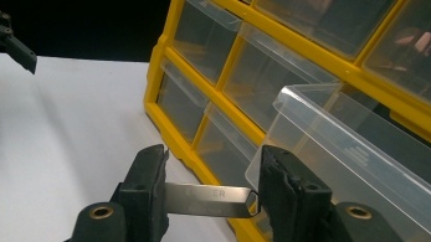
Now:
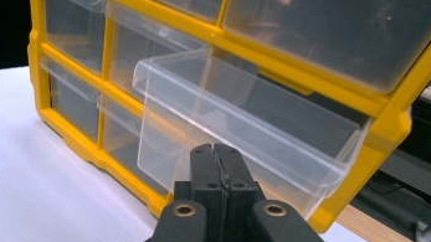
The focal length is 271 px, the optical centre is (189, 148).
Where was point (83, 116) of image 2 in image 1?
[185, 116]
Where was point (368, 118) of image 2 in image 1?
out of view
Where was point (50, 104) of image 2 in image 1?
[156, 100]
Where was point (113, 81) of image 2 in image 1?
[225, 92]
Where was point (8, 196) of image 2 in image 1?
[111, 171]
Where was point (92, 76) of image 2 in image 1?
[206, 84]
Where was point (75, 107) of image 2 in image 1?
[179, 107]
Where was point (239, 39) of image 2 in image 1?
[377, 81]
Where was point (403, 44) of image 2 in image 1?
out of view
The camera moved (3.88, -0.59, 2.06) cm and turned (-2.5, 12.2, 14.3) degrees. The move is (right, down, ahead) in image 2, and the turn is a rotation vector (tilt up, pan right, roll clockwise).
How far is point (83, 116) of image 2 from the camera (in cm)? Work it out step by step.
Same point in image 1: (185, 116)
Lens distortion: small
Corrected for the turn = (185, 116) rotated by (2.5, -12.2, -14.3) degrees = (117, 112)
Parallax in x = 117 - 83 = 34 px
Pixels from centre = 117 - 189 = -72 px
Depth = (focal length * move right - pixels from centre * move ahead) / parallax = (271 * 3.88 - (-72) * 2.06) / 34 = (1051.48 - (-148.32)) / 34 = 1199.8 / 34 = 35.3 cm
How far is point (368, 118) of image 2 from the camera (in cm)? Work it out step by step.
Same point in image 1: out of view, so can't triangulate
Depth by eye: about 15.9 cm
